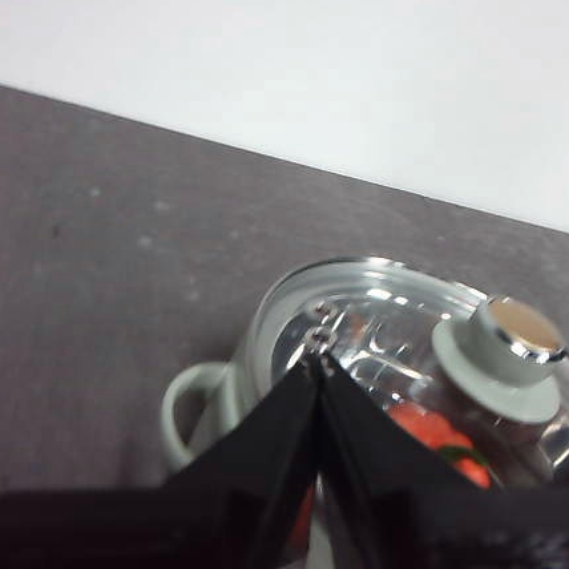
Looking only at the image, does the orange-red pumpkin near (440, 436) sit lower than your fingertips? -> yes
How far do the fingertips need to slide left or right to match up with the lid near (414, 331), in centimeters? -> 6.7 centimeters right
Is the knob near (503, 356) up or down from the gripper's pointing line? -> down
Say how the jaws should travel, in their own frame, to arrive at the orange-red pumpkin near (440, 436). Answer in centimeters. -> 6.6 centimeters right / 13.5 centimeters down / 15.4 centimeters forward
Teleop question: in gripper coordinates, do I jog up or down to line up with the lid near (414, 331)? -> down
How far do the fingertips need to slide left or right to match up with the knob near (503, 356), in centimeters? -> 8.6 centimeters right
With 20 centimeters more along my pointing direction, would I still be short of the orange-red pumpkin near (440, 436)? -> no
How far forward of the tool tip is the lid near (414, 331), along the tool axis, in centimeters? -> approx. 25.3 centimeters
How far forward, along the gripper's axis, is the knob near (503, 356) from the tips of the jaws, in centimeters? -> approx. 13.0 centimeters
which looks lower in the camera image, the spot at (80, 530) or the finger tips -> the spot at (80, 530)
